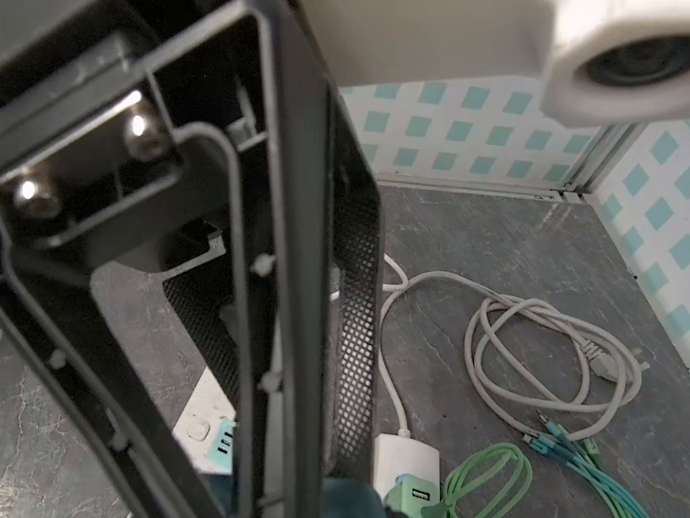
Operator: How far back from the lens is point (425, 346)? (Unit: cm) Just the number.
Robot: 51.8
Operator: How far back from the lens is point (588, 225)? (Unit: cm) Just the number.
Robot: 71.3
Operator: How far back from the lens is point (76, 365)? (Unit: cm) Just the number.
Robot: 7.0
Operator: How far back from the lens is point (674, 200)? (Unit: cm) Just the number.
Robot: 67.9
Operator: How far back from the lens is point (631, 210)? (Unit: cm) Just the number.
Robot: 73.7
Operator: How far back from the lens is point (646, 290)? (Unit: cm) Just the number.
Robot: 70.1
